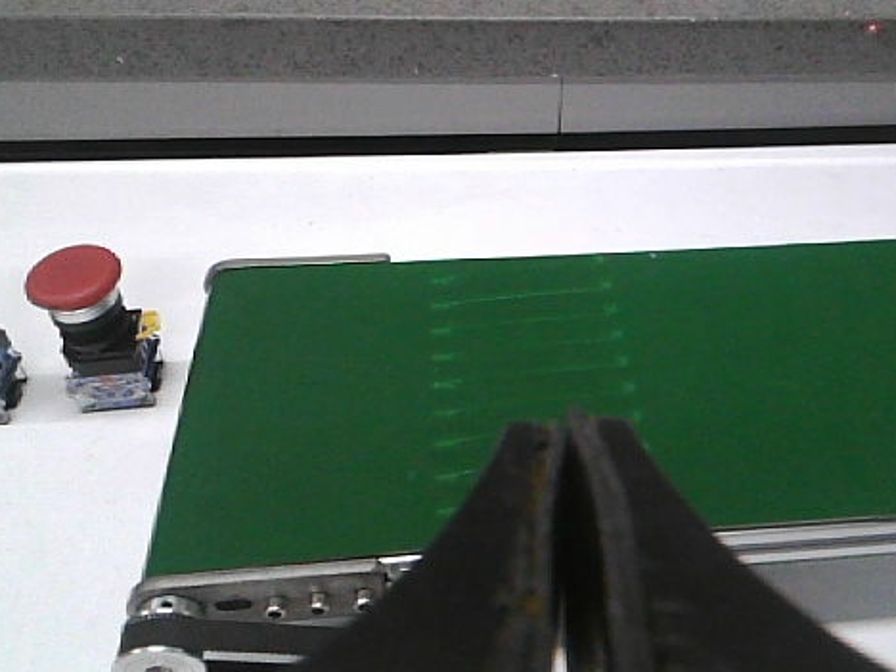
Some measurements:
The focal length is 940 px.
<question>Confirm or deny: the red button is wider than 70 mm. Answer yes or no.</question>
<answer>no</answer>
